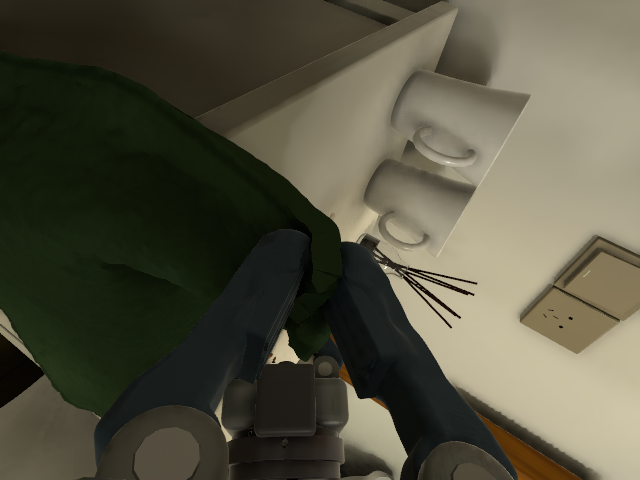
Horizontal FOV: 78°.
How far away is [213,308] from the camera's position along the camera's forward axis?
3.43 inches

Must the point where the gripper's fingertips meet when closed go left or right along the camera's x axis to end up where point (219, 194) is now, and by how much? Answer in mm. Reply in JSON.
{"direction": "left", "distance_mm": 32}

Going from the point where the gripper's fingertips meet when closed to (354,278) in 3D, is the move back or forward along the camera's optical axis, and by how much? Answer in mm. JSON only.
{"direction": "back", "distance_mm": 17}

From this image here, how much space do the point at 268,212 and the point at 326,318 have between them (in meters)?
0.039

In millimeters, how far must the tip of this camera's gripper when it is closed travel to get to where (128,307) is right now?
80

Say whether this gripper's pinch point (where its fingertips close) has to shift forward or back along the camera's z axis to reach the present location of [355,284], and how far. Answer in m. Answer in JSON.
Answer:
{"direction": "back", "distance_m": 0.017}

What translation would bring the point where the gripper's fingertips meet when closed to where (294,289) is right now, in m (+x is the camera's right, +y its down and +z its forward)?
(-0.004, 0.005, -0.022)

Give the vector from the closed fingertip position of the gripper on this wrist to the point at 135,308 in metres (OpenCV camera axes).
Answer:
(-0.070, 0.019, 0.034)

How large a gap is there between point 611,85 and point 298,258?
0.413 metres

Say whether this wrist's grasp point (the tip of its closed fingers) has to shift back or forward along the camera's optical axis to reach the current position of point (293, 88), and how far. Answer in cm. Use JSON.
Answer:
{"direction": "forward", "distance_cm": 8.1}

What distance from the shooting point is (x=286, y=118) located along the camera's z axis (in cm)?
20.0

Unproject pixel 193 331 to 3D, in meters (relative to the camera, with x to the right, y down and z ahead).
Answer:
(-0.026, 0.019, 0.081)

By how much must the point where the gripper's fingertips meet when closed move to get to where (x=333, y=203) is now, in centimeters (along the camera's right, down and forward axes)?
(1.4, -3.9, 22.5)

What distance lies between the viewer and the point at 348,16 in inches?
14.71

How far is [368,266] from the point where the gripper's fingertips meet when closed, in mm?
20

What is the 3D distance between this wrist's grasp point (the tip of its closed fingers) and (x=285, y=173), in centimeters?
11.9

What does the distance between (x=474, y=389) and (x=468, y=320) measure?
0.168 meters

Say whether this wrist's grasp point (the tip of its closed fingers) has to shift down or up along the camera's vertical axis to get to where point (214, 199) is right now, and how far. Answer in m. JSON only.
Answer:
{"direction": "up", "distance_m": 0.021}

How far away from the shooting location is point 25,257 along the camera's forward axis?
13.3 centimetres

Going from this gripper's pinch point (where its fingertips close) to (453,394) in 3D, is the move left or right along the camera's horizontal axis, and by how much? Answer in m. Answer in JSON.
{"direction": "right", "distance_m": 0.030}
